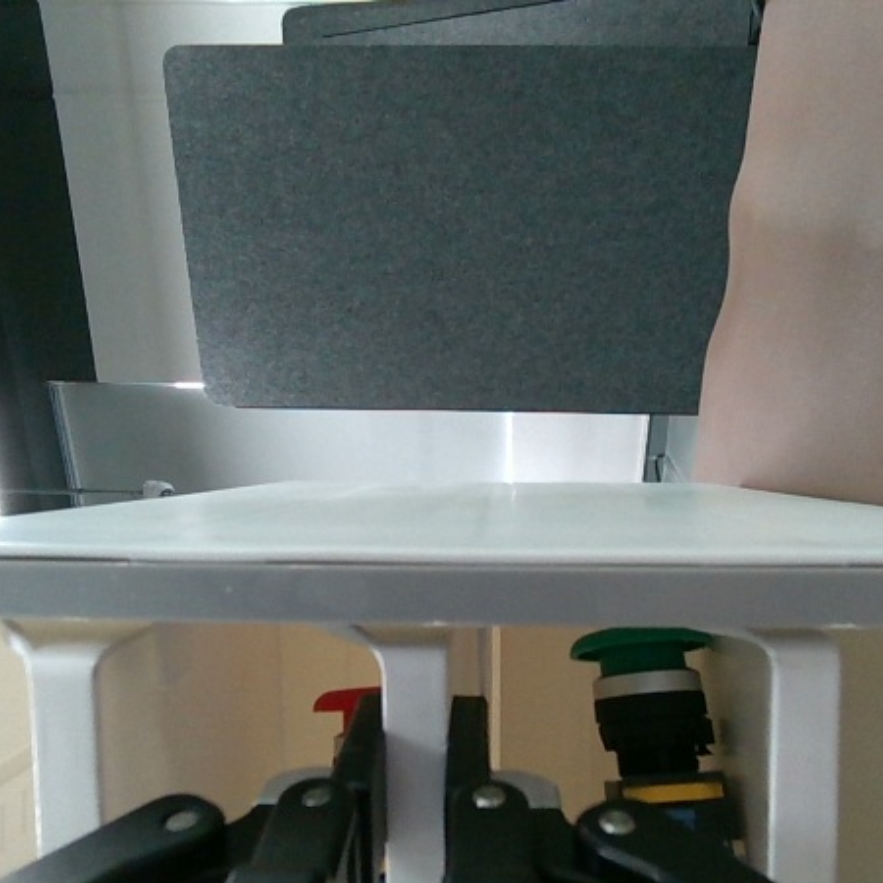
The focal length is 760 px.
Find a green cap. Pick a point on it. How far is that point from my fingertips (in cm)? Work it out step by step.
Where the fingertips would meet: at (421, 766), depth ≈ 16.4 cm
Green cap: at (623, 648), depth ≈ 19.6 cm
Forward = object depth − fingertip depth = 19.6 − 16.4 = 3.2 cm
Right of the fingertips ≈ 5.0 cm
Down from the fingertips ≈ -1.9 cm
Straight-line distance = √(forward² + right² + down²) = √(3.2² + 5.0² + (-1.9)²) = 6.2 cm
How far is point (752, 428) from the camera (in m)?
0.445
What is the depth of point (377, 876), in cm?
13.8
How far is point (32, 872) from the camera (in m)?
0.098
